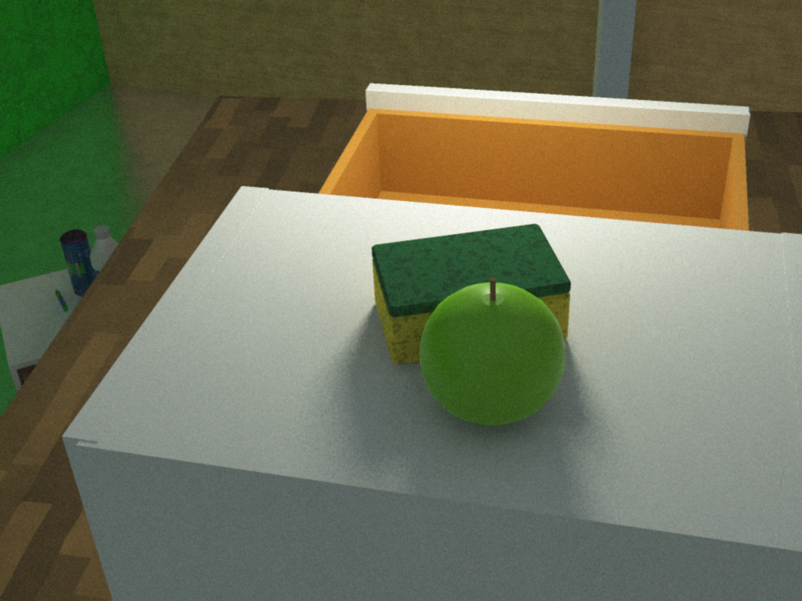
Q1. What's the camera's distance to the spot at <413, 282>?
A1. approx. 49.5 cm

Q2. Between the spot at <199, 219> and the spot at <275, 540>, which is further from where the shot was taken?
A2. the spot at <199, 219>

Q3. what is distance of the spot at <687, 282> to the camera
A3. approx. 54.6 cm

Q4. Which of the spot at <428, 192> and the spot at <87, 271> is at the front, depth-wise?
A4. the spot at <428, 192>

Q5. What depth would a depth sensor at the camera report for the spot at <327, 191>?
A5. approx. 71.0 cm

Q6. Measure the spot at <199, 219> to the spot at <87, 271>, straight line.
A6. approx. 54.6 cm

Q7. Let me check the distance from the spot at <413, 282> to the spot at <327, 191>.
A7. approx. 23.1 cm

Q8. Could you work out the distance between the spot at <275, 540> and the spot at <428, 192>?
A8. approx. 41.8 cm

